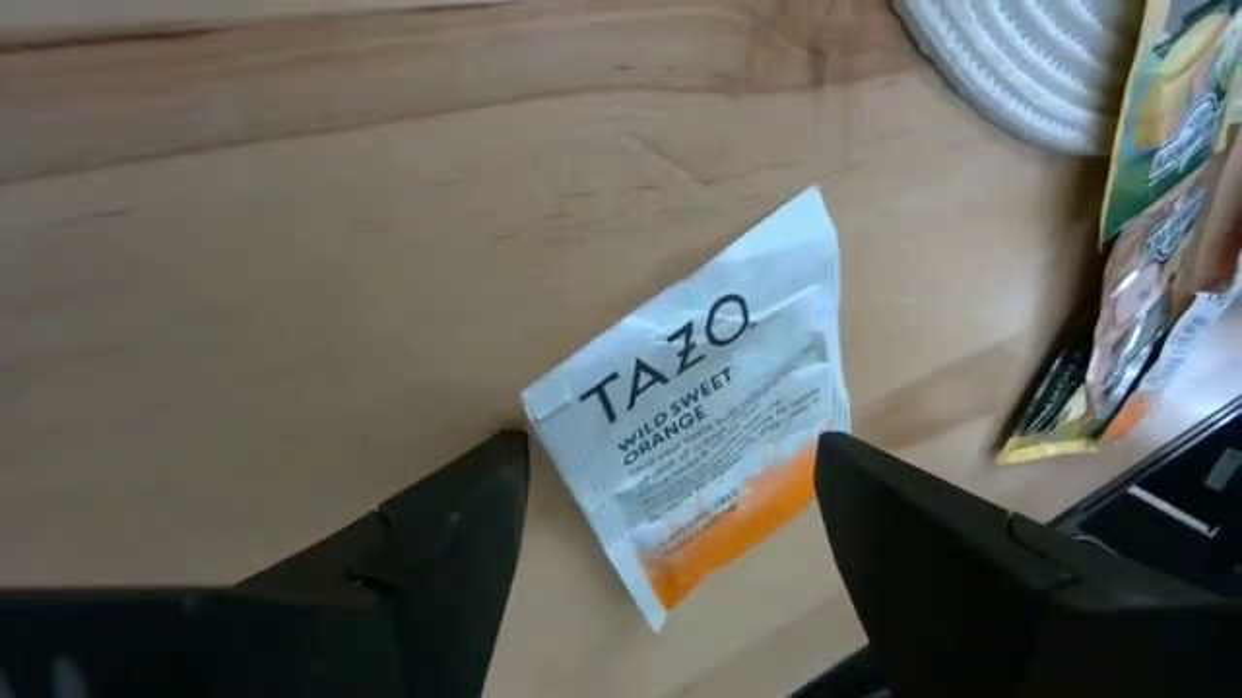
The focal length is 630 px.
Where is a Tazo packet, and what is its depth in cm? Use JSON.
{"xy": [680, 415], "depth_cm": 12.2}
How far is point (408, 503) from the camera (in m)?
0.074
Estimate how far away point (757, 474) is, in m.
0.143
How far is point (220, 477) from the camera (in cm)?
8.6
